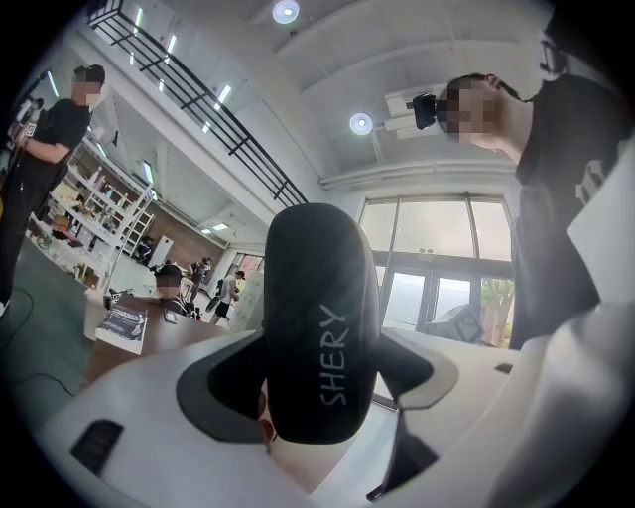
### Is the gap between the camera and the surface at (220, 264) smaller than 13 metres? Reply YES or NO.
YES.

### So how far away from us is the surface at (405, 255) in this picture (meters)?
Approx. 2.68 metres.

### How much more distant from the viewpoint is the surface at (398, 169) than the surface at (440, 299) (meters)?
Approx. 1.03 metres.

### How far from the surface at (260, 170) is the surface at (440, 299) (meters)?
Approx. 4.17 metres.

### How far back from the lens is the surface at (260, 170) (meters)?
Approx. 2.79 metres.

